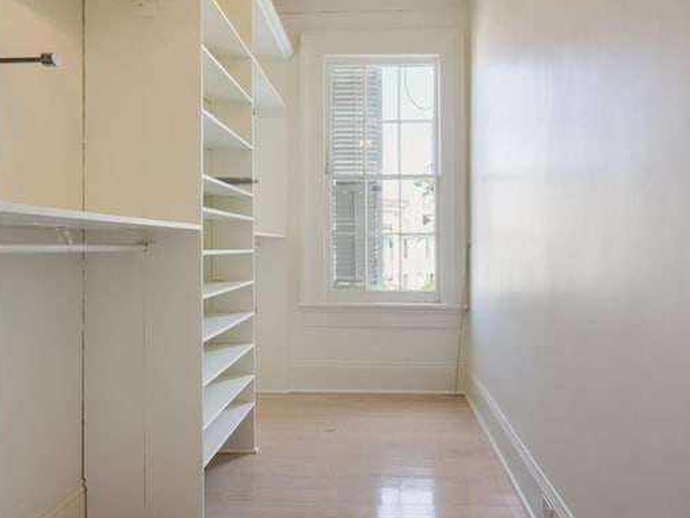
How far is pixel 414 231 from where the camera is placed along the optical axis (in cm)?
405

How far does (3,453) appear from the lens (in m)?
1.58

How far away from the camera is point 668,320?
117 cm

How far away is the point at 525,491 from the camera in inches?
90.1

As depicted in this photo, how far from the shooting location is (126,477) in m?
1.99

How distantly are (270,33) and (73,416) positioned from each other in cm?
250

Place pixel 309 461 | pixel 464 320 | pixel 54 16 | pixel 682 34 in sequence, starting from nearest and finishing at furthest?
1. pixel 682 34
2. pixel 54 16
3. pixel 309 461
4. pixel 464 320

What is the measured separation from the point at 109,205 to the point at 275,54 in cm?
227

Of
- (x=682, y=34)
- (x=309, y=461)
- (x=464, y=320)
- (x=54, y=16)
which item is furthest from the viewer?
(x=464, y=320)

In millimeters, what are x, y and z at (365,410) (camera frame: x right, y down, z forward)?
(130, 995, 3583)

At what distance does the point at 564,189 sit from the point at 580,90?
0.32 m

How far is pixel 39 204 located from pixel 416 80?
2993mm

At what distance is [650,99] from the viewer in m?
1.24

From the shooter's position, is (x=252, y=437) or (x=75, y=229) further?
(x=252, y=437)

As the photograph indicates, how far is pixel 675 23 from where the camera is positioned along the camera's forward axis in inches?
45.1

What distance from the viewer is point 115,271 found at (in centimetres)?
198

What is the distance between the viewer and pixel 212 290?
225 cm

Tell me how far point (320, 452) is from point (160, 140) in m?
1.78

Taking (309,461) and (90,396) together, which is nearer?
(90,396)

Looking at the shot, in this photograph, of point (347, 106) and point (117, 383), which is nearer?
point (117, 383)

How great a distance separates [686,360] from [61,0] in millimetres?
2144

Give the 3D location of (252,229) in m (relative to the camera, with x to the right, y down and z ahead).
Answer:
(-0.48, -0.15, 2.79)

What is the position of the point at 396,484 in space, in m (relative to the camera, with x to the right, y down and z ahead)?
(0.23, 1.03, 2.48)
